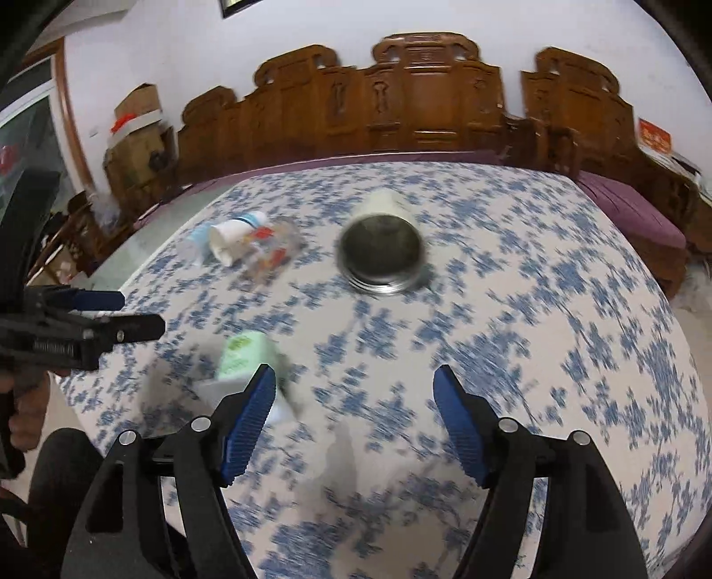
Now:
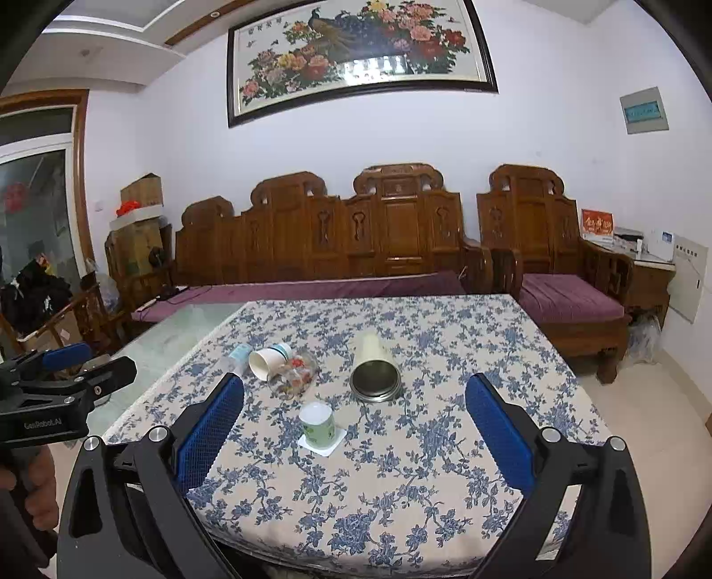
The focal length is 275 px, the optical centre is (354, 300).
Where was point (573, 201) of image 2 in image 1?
[629, 106]
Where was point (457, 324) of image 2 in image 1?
[509, 195]
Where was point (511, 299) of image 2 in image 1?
[571, 183]
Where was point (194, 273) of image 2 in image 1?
[199, 168]
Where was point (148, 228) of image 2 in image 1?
[146, 135]
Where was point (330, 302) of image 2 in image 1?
[339, 168]
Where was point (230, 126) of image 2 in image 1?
[224, 17]
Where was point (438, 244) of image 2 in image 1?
[476, 119]
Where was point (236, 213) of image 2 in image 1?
[239, 98]
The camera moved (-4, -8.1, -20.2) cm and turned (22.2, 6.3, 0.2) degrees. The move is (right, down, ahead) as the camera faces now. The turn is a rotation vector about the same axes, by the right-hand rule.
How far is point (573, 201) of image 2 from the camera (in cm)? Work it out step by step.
Match in image 1: (629, 106)
Lens distortion: too large to triangulate
Estimated depth ≈ 121.7 cm
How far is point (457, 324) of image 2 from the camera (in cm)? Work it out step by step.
Match in image 1: (509, 195)
Lens distortion: too large to triangulate
Estimated depth ≈ 71.4 cm
